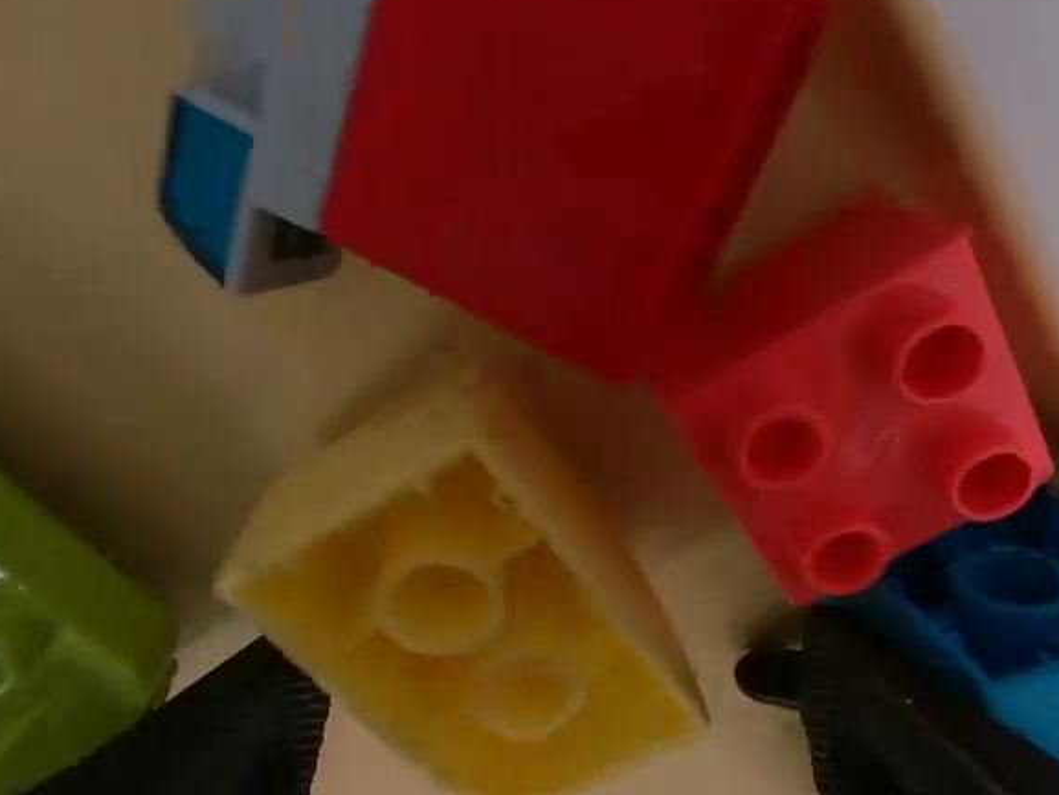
Teleop here, how wide is the red block at x=859, y=403 so I can set the jaws (inches)? 1.2
If I'm looking through this camera, how far away is the green block at x=33, y=639 (inches)? 3.2
